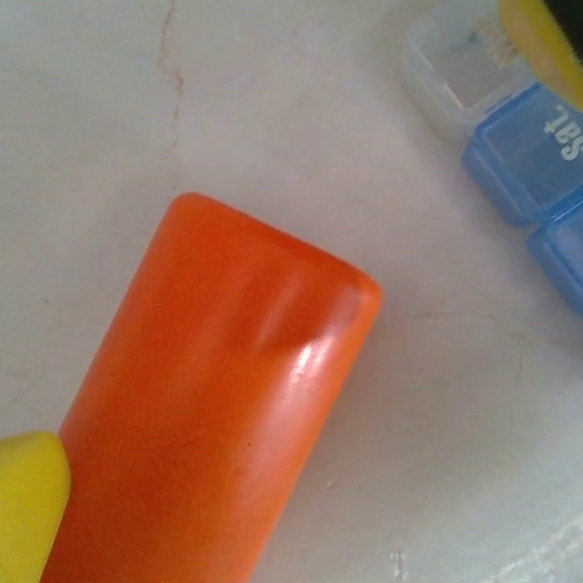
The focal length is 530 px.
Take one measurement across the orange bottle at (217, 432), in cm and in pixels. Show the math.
True span ≈ 4.7 cm
Endpoints: (89, 371), (299, 472)
Span in pixels = √((299 - 89)² + (472 - 371)²) = 233 px
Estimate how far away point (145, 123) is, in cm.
15.3
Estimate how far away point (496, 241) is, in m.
0.14
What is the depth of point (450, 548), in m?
0.14
